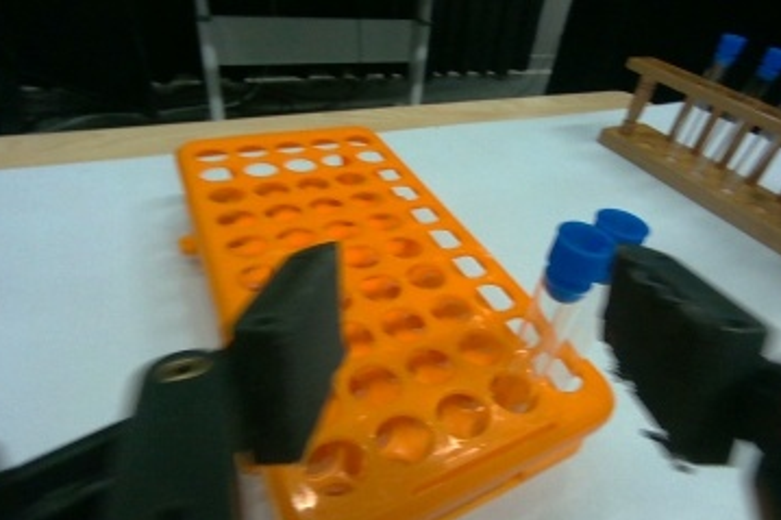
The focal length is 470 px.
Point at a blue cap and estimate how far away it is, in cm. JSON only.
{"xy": [579, 257], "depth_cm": 12.1}
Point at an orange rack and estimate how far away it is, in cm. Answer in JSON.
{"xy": [442, 425], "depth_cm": 15.7}
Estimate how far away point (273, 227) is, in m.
0.224
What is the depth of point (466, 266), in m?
0.251
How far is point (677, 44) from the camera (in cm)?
121.5
